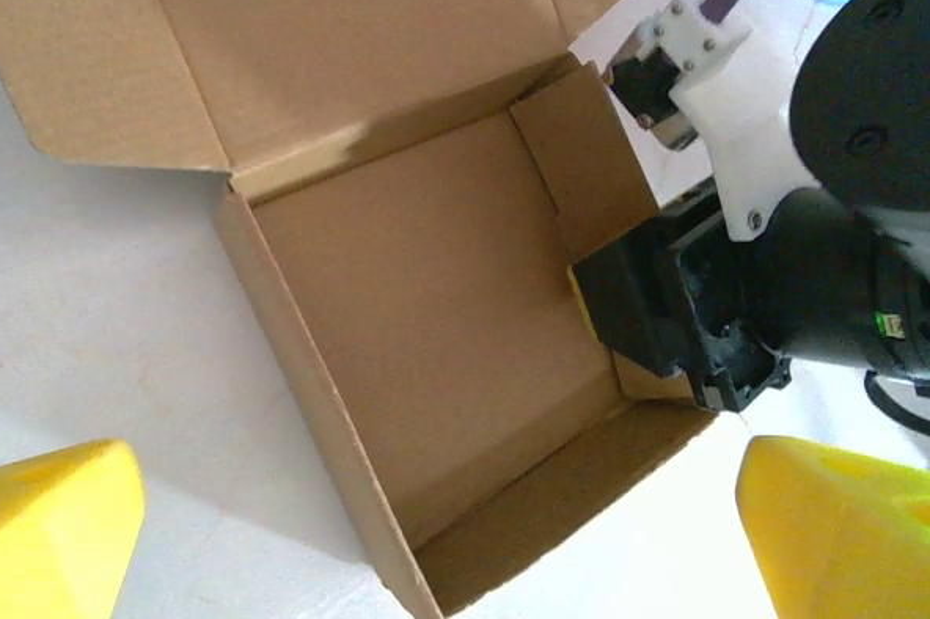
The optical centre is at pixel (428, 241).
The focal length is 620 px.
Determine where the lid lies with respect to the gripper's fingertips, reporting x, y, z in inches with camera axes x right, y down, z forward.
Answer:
(-2.3, -3.9, 3.2)
